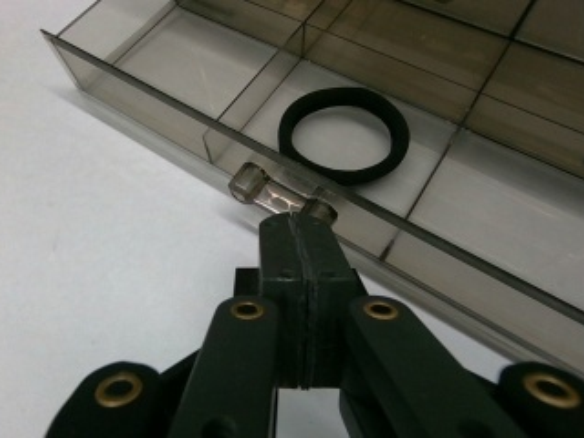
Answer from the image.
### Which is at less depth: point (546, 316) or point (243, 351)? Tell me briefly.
That's point (243, 351).

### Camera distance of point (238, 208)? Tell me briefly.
Looks like 14.3cm.

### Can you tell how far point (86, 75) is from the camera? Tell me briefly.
It's roughly 14.9cm from the lens.

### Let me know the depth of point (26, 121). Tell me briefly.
Close to 16.0cm.

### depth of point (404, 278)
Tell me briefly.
About 13.2cm.

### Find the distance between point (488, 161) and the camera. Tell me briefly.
It's about 15.4cm away.

